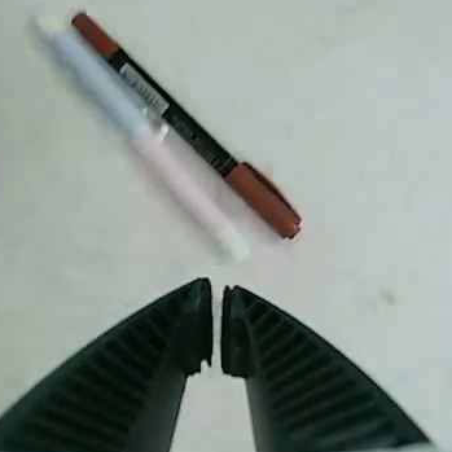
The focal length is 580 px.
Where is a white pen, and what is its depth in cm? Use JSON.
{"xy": [143, 139], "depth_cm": 28.1}
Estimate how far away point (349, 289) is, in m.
0.283
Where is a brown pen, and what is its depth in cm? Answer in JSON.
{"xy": [187, 130], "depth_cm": 28.5}
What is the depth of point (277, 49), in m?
0.300
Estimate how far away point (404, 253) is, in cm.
29.0
